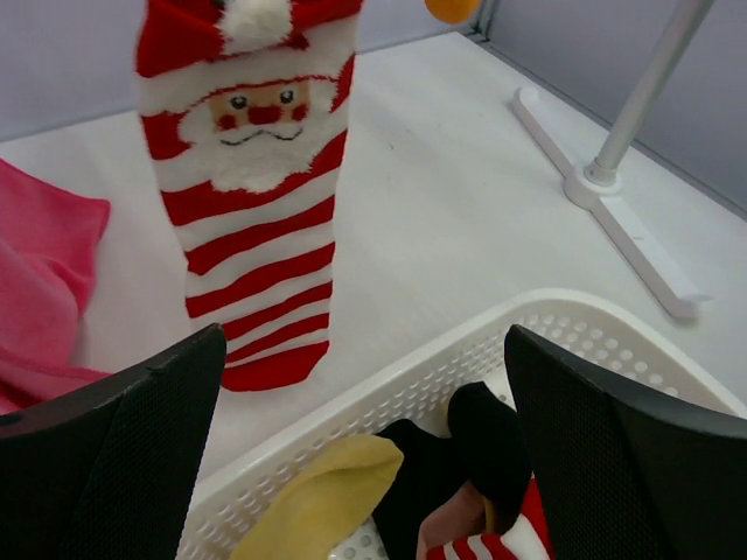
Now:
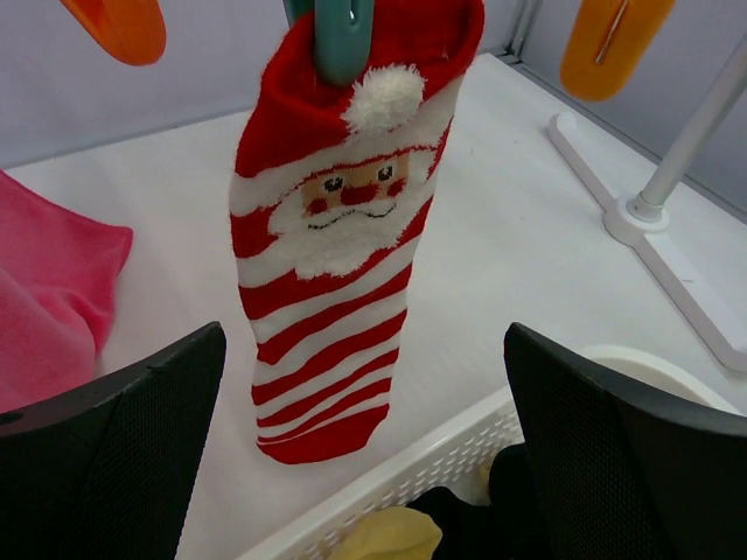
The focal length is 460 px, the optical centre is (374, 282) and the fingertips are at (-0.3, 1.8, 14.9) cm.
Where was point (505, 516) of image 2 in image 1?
[466, 447]
